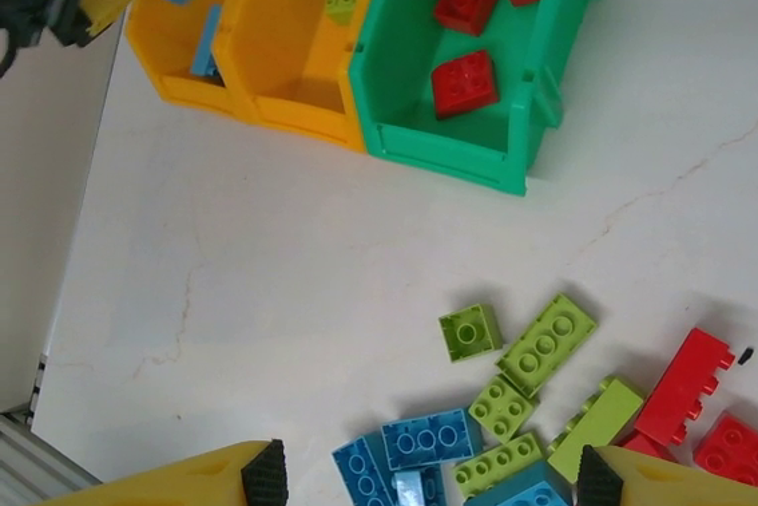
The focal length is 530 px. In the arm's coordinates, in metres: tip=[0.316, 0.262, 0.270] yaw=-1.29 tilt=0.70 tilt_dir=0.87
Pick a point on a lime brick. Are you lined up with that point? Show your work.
Lime brick: at (476, 474)
Going straight down, the gripper lands at: (606, 373)
Offset right in the image ≈ -0.082 m
Offset up in the image ≈ -0.068 m
Image right, in the arm's axes = (cos(yaw), sin(yaw)) = (cos(-1.29), sin(-1.29)) = (0.277, -0.961)
Image up, in the arm's axes = (-sin(yaw), cos(yaw)) = (0.961, 0.277)
Move = offset right · image right + offset up · image up = -0.082 · (0.277, -0.961) + (-0.068) · (0.961, 0.277) = (-0.088, 0.060) m
Goal = tip + move = (0.316, 0.262) + (-0.088, 0.060) = (0.228, 0.322) m
Distance to move = √((-0.088)² + 0.060²) = 0.107 m
Lined up (within 0.02 m)? 0.107 ≥ 0.02, so no
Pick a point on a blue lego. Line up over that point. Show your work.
Blue lego: at (532, 501)
Going straight down, the gripper lands at: (606, 373)
Offset right in the image ≈ -0.042 m
Offset up in the image ≈ -0.075 m
Image right, in the arm's axes = (cos(yaw), sin(yaw)) = (cos(-1.29), sin(-1.29)) = (0.277, -0.961)
Image up, in the arm's axes = (-sin(yaw), cos(yaw)) = (0.961, 0.277)
Move = offset right · image right + offset up · image up = -0.042 · (0.277, -0.961) + (-0.075) · (0.961, 0.277) = (-0.084, 0.020) m
Goal = tip + move = (0.316, 0.262) + (-0.084, 0.020) = (0.232, 0.282) m
Distance to move = √((-0.084)² + 0.020²) = 0.086 m
Lined up before the move (within 0.02 m)? 0.086 ≥ 0.02, so no
